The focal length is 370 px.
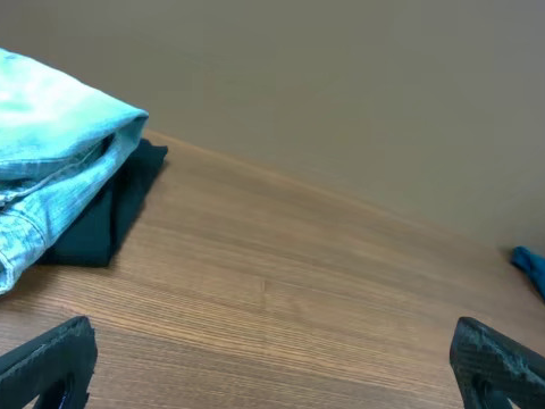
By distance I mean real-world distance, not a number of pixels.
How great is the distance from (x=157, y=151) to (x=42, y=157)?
7.64 inches

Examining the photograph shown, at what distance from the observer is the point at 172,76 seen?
55.2 centimetres

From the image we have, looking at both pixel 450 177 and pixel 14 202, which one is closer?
pixel 14 202

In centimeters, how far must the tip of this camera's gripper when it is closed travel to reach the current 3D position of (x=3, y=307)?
25.4

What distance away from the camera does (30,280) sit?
0.934 ft

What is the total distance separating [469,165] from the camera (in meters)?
0.645

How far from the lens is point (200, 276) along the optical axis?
35.8 centimetres

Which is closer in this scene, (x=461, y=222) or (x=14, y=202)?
(x=14, y=202)

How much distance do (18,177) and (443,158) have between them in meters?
0.610

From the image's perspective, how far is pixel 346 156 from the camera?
2.065 feet

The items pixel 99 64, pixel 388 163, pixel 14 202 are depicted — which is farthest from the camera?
pixel 388 163

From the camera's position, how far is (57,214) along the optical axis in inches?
11.88

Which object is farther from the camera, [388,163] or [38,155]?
[388,163]

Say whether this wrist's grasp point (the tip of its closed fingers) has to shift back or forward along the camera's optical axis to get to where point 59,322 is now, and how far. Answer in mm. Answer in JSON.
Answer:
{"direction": "forward", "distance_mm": 171}

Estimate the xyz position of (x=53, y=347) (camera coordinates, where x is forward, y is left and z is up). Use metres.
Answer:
(0.078, 0.046, -0.030)

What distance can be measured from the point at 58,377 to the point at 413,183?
0.659 m

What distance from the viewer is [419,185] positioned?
663 millimetres

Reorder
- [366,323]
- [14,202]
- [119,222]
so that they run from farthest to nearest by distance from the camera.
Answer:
[366,323] > [119,222] > [14,202]

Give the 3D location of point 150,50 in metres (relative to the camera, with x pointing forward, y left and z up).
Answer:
(0.532, 0.176, 0.222)

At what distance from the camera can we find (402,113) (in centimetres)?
59.2

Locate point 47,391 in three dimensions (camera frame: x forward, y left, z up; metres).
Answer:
(0.080, 0.049, -0.041)

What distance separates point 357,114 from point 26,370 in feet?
1.902

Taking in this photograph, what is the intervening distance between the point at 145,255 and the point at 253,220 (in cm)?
16.2

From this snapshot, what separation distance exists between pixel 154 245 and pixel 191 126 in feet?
0.915

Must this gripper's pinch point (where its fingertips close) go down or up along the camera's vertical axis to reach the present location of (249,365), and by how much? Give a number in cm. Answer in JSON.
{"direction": "down", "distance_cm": 9.5}

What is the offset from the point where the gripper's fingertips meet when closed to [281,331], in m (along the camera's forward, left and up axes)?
(0.245, -0.008, -0.083)

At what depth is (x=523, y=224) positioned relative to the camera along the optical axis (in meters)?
0.715
